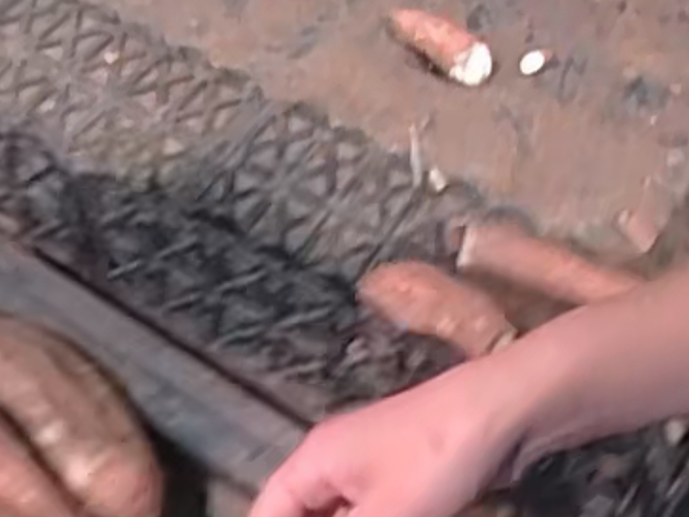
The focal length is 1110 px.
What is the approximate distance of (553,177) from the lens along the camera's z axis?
0.79m

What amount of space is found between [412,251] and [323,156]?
0.326ft

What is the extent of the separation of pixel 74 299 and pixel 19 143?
0.329ft

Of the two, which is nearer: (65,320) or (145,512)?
(145,512)

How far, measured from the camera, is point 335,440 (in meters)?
0.46

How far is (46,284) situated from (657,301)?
0.39 meters

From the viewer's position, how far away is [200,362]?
66.2 cm

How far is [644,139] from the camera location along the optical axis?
31.66 inches

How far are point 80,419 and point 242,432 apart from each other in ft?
0.29

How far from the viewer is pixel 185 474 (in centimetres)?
63.8

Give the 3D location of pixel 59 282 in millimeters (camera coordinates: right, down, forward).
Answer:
(-175, 14, 698)

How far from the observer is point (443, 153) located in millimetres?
787

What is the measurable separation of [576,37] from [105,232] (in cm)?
40.6

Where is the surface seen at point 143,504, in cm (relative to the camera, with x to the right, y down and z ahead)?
(-10.3, 12.7, 59.0)

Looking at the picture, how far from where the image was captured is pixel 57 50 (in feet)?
2.75

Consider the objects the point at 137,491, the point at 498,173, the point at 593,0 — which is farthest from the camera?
the point at 593,0

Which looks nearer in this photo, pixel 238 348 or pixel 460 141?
pixel 238 348

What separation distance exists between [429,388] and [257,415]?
0.728 feet

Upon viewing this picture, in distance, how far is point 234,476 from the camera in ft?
2.08

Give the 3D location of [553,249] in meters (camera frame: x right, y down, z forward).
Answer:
(0.135, -0.006, 0.708)

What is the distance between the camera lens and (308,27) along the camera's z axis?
0.86 m

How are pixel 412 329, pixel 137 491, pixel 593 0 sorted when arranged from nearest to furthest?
pixel 137 491 → pixel 412 329 → pixel 593 0
